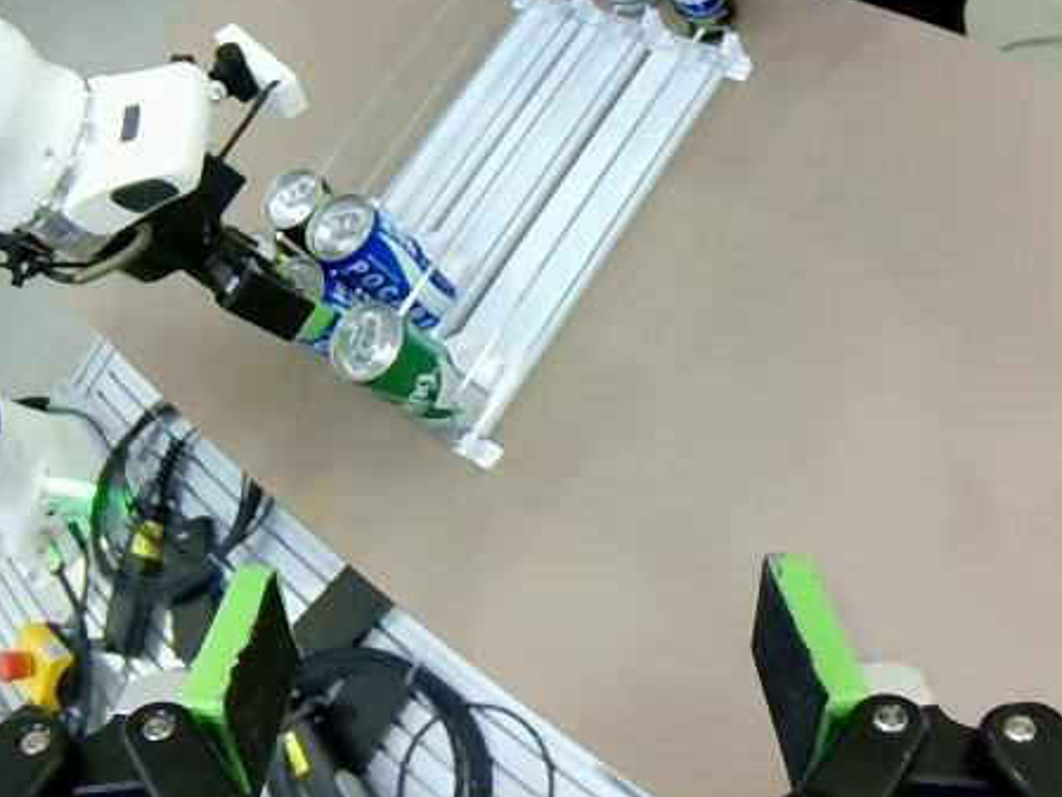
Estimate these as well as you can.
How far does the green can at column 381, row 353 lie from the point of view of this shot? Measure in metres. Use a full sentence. The green can at column 381, row 353 has a depth from the camera of 0.51 m.
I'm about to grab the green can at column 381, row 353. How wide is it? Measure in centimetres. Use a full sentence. Side to side, the width of the green can at column 381, row 353 is about 5 cm.
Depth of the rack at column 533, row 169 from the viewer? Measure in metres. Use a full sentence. The rack at column 533, row 169 appears at a camera distance of 0.69 m.
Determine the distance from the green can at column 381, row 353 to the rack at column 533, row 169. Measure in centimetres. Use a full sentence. Going straight from the green can at column 381, row 353 to the rack at column 533, row 169 covers 24 cm.
